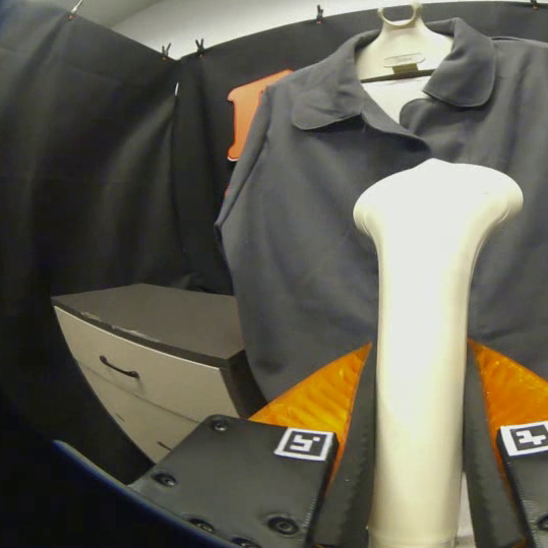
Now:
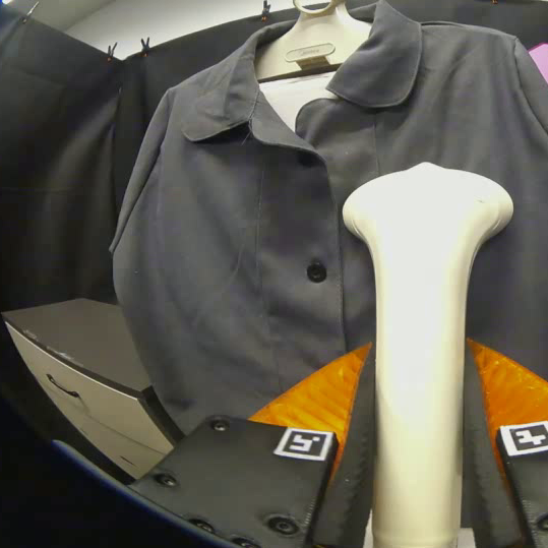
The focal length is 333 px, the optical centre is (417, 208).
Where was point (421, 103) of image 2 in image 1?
[498, 103]
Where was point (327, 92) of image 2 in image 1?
[424, 93]
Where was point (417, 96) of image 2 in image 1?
[495, 98]
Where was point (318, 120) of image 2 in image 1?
[419, 115]
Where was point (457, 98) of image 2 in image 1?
[525, 101]
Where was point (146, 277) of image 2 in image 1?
[254, 244]
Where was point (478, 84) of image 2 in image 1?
[541, 90]
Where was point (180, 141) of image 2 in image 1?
[289, 129]
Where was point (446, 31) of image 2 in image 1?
[512, 45]
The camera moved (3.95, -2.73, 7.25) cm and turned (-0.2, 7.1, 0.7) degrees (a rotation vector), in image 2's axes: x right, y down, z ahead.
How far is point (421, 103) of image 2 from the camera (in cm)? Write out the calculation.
Match in image 1: (498, 103)
Lens distortion: too large to triangulate
Estimated depth ≈ 26.2 cm
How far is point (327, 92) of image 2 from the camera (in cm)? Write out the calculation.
Match in image 1: (424, 93)
Lens distortion: too large to triangulate
Estimated depth ≈ 26.5 cm
